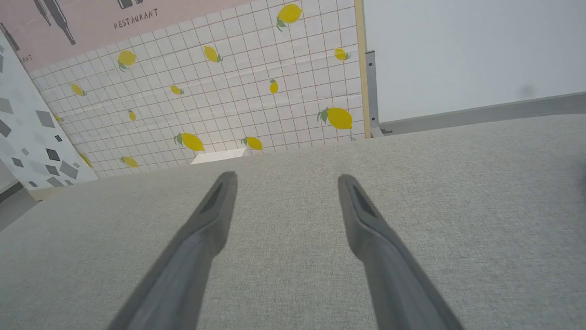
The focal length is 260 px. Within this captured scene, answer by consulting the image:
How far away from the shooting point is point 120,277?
255 millimetres

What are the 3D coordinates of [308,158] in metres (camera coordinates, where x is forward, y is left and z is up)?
(0.400, -0.023, 0.010)

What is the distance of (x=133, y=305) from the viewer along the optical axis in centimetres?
5.4

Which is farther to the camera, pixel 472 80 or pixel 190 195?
pixel 472 80

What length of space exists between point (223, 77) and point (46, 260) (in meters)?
0.72

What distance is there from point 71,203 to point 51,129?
94.7 cm

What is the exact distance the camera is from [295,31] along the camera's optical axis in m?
0.78

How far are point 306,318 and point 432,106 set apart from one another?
1058 mm

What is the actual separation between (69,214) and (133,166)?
0.82 metres

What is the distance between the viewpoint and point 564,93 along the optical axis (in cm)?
95.2

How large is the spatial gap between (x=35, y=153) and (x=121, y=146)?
52.2cm

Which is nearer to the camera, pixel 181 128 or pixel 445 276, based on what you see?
pixel 445 276

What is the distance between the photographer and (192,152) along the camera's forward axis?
1060 millimetres

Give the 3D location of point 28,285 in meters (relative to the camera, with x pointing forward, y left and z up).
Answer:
(0.273, 0.310, -0.142)

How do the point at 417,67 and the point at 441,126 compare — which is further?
the point at 441,126

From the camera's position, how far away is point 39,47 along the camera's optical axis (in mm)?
865

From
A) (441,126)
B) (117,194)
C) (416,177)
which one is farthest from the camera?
(441,126)

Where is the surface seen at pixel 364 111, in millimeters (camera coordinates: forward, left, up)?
(883, -244, 183)

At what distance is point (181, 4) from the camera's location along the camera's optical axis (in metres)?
0.76

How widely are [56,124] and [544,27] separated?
1925 mm

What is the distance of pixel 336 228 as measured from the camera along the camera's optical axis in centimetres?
25.4

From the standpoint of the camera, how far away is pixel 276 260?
0.775 feet

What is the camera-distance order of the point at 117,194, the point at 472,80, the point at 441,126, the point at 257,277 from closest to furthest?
1. the point at 257,277
2. the point at 117,194
3. the point at 472,80
4. the point at 441,126
